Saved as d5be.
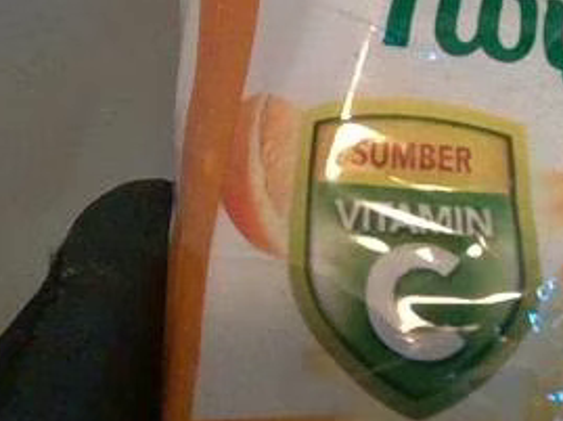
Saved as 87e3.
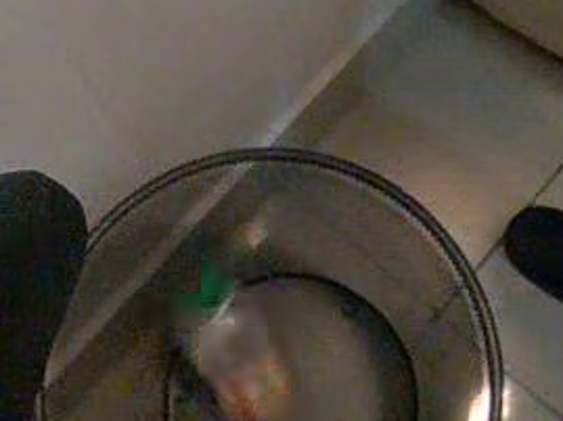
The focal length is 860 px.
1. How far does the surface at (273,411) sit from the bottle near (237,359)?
Approx. 0.050 m
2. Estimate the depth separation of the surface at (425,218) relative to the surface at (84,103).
Approx. 0.071 m
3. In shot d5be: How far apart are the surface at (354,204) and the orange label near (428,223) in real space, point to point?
Approx. 0.006 m
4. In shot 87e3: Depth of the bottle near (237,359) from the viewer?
Approx. 0.698 m
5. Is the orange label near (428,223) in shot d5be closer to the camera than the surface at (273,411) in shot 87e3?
Yes
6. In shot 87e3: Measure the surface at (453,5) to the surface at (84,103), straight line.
Approx. 0.465 m
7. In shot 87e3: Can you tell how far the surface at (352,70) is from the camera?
Approx. 0.741 m
